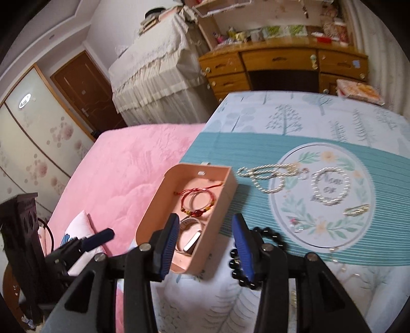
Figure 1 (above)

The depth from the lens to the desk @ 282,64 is 68.3 cm.
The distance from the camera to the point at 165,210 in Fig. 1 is 29.9 cm.
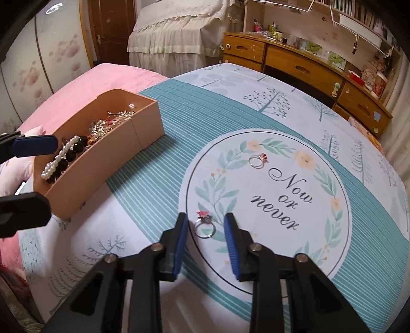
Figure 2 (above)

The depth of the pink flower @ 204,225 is 12.7 cm.
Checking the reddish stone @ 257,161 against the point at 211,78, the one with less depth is the reddish stone @ 257,161.
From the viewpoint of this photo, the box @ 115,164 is 15.3 cm away.
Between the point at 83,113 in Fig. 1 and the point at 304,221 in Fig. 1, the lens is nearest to the point at 304,221 in Fig. 1.
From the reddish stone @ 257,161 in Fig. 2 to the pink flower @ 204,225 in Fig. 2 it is 9.1 cm.
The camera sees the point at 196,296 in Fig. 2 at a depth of 9.4 cm.
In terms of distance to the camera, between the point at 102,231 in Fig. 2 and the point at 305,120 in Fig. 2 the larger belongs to the point at 305,120 in Fig. 2.
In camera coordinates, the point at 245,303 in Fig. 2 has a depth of 8.9 cm.
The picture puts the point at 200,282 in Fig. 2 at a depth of 10.0 cm.
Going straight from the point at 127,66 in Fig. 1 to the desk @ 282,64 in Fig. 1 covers 163.5 cm.
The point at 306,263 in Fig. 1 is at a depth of 6.0 cm.
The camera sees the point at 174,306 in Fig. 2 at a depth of 8.8 cm.
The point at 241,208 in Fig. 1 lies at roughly 24.5 cm from the camera.
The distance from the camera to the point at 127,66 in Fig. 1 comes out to 131.9 cm.
